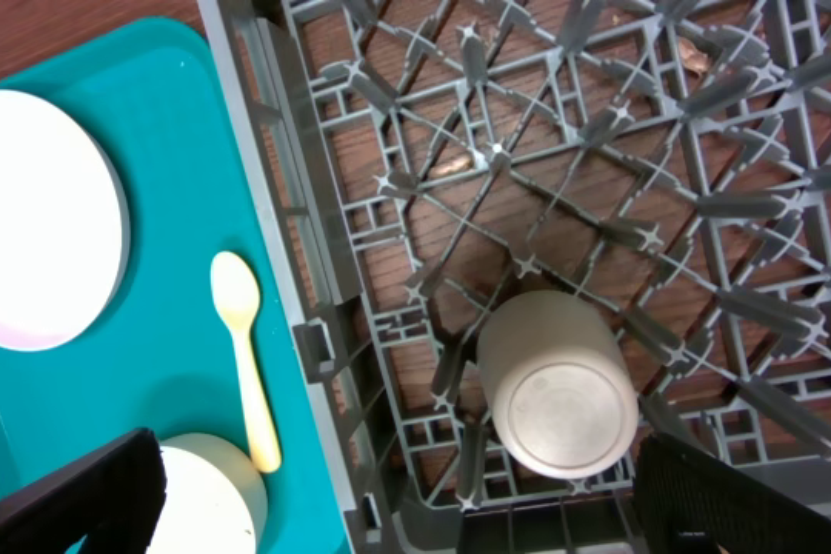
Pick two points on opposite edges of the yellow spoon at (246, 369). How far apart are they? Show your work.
Actual size: about 15.7 cm
Endpoints: (230, 253), (261, 471)
Apparent size = sqrt((261 - 230)^2 + (471 - 253)^2) = 220 px
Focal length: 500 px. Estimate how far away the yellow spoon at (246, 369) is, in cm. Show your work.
Depth = focal length * actual size / apparent size = 500 * 15.7 / 220 = 35.7 cm
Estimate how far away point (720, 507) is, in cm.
7.1
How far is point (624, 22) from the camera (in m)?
0.273
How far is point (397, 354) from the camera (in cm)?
32.7
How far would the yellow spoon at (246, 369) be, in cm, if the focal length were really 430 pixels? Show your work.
Depth = focal length * actual size / apparent size = 430 * 15.7 / 220 = 30.7 cm
